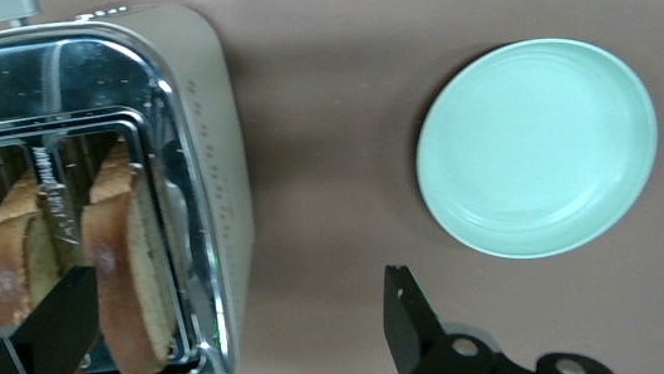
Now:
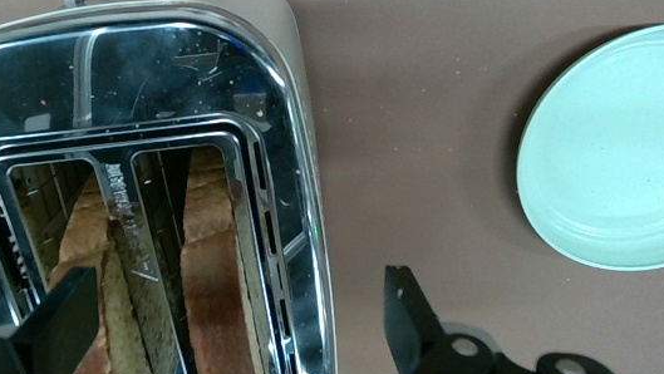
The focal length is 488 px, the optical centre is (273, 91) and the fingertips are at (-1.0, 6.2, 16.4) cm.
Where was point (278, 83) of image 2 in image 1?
[159, 81]
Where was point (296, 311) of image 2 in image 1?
[191, 270]
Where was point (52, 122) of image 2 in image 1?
out of view
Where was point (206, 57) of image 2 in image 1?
[106, 62]
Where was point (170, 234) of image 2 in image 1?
[85, 202]
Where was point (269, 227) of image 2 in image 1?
[164, 199]
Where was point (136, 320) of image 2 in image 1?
[60, 277]
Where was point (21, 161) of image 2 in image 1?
out of view
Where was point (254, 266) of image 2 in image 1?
[155, 232]
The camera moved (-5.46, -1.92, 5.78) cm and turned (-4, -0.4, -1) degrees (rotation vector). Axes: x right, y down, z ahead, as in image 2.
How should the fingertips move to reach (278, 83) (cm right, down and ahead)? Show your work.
Match in image 1: (159, 81)
Lens distortion: small
With the camera's turn undone = (159, 81) rotated by (4, 0.4, 1) degrees = (163, 45)
Parallax in x = 163 - 278 = -115 px
Pixels from centre = 163 - 273 = -110 px
Depth = (focal length * move right - pixels from centre * move ahead) / parallax = (488 * (-5.46) - (-110) * 5.78) / (-115) = (-2664.48 - (-635.8)) / (-115) = -2028.68 / (-115) = 17.6 cm
Right of the camera = (x - centre x) * depth / focal length = (278 - 273) * 17.6 / 488 = 0.2 cm
Down from the camera = (y - centre y) * depth / focal length = (83 - 91) * 17.6 / 488 = -0.3 cm
From the fingertips = (right, down, depth) - fingertips = (0.2, -0.3, 17.6) - (-1.0, 6.2, 16.4) = (1.2, -6.5, 1.2) cm
Would closing now pinch that exact spot? no
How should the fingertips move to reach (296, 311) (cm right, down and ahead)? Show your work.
Match in image 1: (191, 270)
Lens distortion: small
With the camera's turn undone = (191, 270) rotated by (4, 0.4, 1) degrees = (194, 231)
Parallax in x = 194 - 296 = -102 px
Pixels from centre = 194 - 273 = -79 px
Depth = (focal length * move right - pixels from centre * move ahead) / parallax = (488 * (-5.46) - (-79) * 5.78) / (-102) = (-2664.48 - (-456.62)) / (-102) = -2207.86 / (-102) = 21.6 cm
Right of the camera = (x - centre x) * depth / focal length = (296 - 273) * 21.6 / 488 = 1.0 cm
Down from the camera = (y - centre y) * depth / focal length = (311 - 91) * 21.6 / 488 = 9.7 cm
From the fingertips = (right, down, depth) - fingertips = (1.0, 9.7, 21.6) - (-1.0, 6.2, 16.4) = (2.0, 3.5, 5.2) cm
Would closing now pinch that exact spot? no
